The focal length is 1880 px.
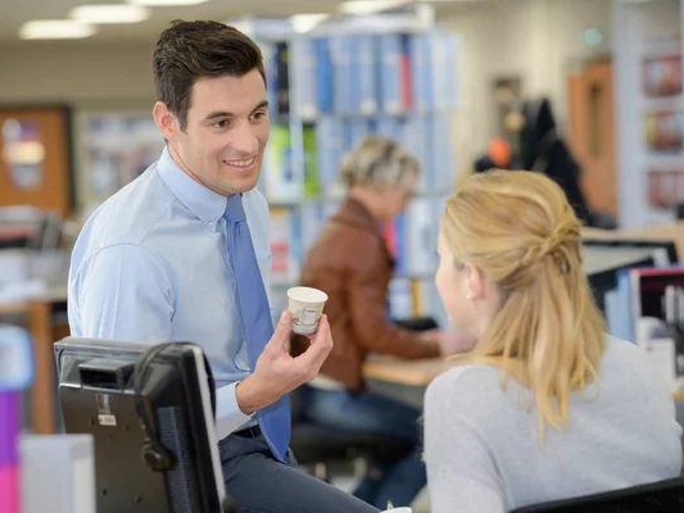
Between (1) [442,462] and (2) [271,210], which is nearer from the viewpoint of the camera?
(1) [442,462]

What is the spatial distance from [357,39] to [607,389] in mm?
7030

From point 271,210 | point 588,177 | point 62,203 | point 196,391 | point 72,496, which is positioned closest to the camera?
point 72,496

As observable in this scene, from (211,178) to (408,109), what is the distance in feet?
21.5

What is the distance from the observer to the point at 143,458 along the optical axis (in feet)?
9.02

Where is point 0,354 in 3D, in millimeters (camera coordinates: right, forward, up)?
(-1496, 8227, -430)

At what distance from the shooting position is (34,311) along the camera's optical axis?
437 inches

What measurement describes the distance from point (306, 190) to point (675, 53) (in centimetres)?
352

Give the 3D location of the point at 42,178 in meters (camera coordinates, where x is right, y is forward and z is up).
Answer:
(-3.77, 23.65, 0.98)

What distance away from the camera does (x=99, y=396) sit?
284 centimetres

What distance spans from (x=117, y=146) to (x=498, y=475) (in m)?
21.7

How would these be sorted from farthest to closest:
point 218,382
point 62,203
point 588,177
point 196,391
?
1. point 62,203
2. point 588,177
3. point 218,382
4. point 196,391

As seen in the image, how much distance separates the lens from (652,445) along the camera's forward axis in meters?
2.92

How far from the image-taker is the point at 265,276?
147 inches

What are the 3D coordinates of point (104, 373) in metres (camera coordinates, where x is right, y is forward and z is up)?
(-0.36, 2.81, -0.18)

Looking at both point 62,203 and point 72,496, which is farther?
point 62,203

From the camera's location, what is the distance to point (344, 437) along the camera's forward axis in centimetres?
682

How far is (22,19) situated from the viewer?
1860 centimetres

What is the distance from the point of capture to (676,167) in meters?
12.3

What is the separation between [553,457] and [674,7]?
10073 millimetres

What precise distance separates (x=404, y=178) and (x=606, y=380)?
4.31 m

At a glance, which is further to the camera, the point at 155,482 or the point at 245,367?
the point at 245,367

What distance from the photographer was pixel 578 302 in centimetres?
294
